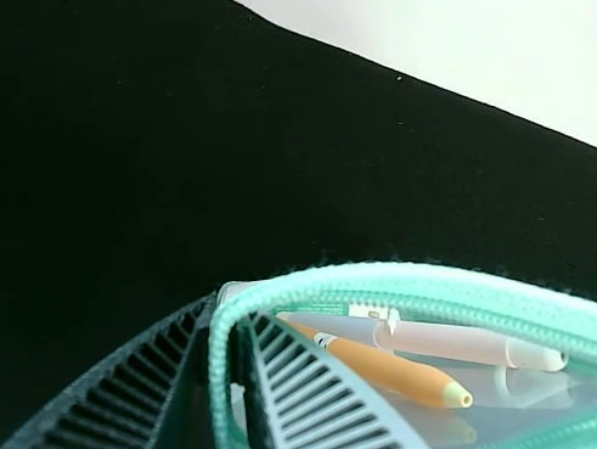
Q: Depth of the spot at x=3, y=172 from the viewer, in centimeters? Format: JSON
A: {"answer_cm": 26.1}
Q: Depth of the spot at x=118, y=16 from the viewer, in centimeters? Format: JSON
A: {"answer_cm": 29.9}
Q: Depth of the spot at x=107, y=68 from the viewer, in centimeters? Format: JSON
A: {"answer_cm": 29.0}
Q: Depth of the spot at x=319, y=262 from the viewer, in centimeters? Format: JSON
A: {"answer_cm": 29.1}
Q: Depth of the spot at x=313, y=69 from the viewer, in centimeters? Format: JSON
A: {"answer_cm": 32.1}
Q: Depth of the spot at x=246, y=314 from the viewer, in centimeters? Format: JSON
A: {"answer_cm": 12.7}
